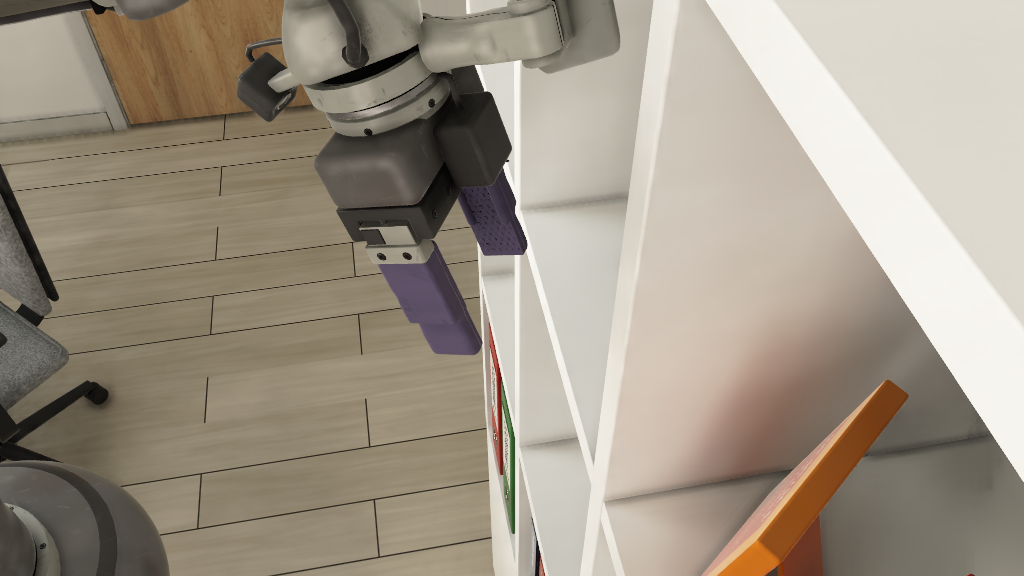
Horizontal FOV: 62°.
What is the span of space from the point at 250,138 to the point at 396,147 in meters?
3.029

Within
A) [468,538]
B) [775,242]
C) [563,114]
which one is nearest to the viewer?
[775,242]

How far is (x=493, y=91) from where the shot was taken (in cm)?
88.7

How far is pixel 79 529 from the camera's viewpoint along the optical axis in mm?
848

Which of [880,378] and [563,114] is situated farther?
[563,114]

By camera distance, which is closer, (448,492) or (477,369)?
(448,492)

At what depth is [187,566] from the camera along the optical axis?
2.089m

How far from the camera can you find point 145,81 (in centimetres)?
315.1

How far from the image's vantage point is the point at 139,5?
34.6 cm

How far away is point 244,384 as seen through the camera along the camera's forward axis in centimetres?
245.6

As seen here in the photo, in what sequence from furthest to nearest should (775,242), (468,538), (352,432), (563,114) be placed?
(352,432) > (468,538) > (563,114) > (775,242)

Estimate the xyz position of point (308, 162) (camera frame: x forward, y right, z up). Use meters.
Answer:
(3.125, -0.742, 0.458)

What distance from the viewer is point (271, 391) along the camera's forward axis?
2439 millimetres

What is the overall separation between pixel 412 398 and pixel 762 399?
197.0cm

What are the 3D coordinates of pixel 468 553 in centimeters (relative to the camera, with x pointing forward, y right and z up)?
(210.9, -10.7, -65.3)

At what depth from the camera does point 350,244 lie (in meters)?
2.838

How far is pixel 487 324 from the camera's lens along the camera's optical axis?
52.43 inches

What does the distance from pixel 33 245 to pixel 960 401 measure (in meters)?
1.813

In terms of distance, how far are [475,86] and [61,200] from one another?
2991mm

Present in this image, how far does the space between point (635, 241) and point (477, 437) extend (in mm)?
1986

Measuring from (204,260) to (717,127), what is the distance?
2.671 m

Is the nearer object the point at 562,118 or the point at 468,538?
the point at 562,118

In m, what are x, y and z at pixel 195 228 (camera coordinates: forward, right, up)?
(2.893, -1.068, 0.201)
